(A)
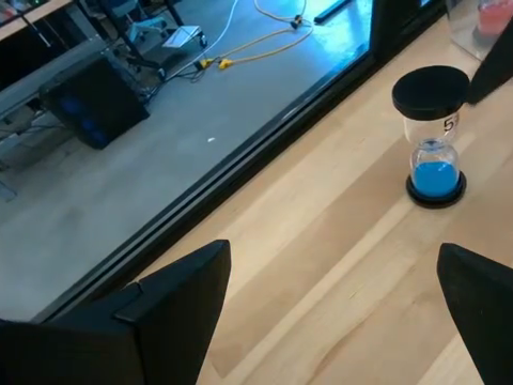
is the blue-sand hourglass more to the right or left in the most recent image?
Right.
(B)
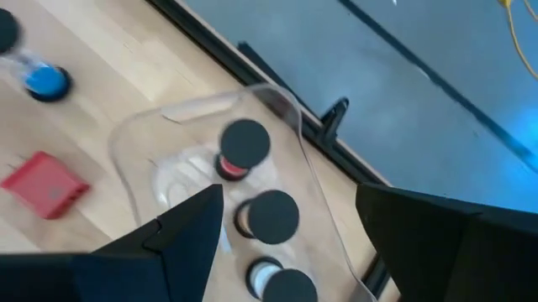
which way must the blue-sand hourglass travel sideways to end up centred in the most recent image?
Right.
